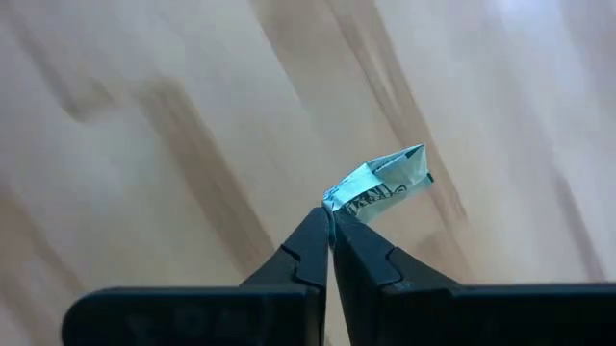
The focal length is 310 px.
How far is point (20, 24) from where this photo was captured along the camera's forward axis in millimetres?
119

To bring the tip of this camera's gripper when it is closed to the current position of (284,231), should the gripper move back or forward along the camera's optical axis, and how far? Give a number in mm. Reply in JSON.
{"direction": "forward", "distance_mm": 38}

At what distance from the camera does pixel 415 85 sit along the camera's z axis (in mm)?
164

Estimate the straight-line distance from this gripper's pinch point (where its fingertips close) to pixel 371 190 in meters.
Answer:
0.022

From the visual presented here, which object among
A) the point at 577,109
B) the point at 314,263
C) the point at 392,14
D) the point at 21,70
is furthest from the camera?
the point at 577,109

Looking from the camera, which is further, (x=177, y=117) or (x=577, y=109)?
(x=577, y=109)

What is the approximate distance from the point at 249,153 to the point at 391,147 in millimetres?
72

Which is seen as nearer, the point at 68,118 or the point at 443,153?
the point at 68,118

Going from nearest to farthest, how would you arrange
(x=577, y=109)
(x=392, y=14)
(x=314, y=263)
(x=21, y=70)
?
(x=314, y=263) < (x=21, y=70) < (x=392, y=14) < (x=577, y=109)

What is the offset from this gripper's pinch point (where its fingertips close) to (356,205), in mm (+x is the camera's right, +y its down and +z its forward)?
(9, -6, 11)

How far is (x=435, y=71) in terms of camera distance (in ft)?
0.548

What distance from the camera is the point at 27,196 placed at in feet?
0.394

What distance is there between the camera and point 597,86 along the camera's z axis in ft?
0.651

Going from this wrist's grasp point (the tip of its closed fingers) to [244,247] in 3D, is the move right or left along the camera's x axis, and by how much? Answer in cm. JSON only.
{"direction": "left", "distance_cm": 3.8}

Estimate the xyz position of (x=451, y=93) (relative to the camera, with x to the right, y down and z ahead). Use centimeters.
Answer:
(8.0, -4.3, 17.0)

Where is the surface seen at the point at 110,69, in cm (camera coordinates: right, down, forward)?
(-8.0, -4.2, 12.7)

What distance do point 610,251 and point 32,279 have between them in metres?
0.317

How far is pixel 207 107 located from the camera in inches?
5.39

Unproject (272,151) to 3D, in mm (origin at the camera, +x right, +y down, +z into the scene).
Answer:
(-15, -10, 145)

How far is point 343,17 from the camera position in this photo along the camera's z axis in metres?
0.153

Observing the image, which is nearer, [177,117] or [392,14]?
[177,117]

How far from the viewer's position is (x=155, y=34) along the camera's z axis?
0.131 metres

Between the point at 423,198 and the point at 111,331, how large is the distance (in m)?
0.156

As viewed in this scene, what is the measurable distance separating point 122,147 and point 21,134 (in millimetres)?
35

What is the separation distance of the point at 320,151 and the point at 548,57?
0.156m

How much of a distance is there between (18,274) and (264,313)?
0.452ft

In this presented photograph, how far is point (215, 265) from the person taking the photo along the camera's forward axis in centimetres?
13.9
